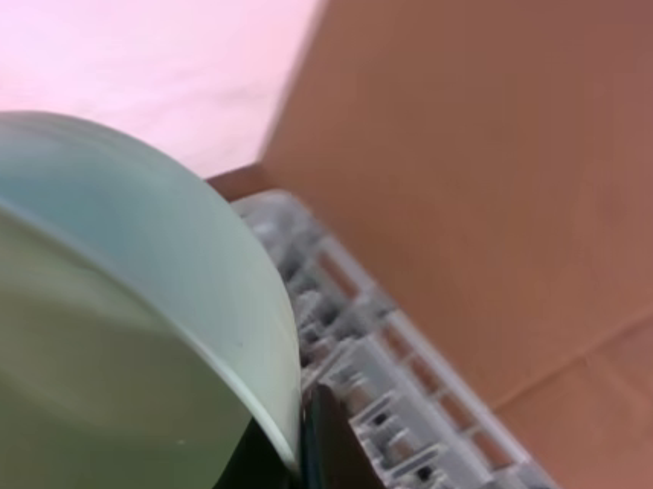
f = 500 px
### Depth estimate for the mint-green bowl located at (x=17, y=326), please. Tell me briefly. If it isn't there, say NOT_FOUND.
Close to 13.4 cm.

